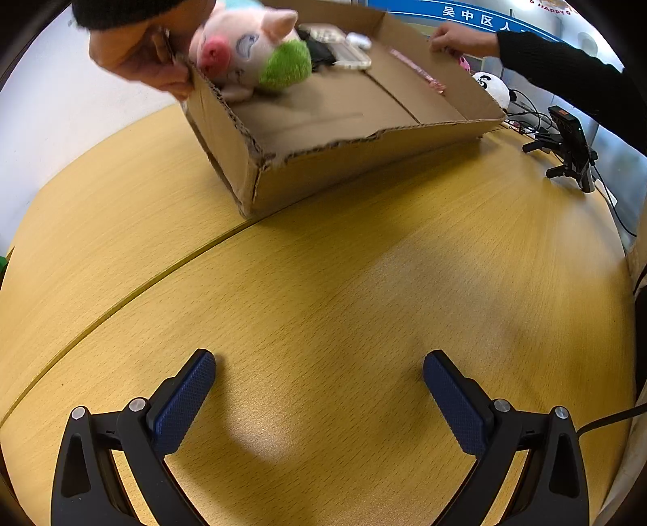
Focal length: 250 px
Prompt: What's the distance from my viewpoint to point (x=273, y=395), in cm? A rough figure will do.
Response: 11 cm

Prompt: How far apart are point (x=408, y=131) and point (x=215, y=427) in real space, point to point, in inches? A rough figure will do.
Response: 8 in

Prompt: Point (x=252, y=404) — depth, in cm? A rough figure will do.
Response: 11 cm

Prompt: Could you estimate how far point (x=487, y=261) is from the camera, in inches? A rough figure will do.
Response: 6 in

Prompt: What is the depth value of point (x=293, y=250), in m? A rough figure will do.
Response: 0.16 m

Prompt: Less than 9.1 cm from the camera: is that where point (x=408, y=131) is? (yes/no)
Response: no

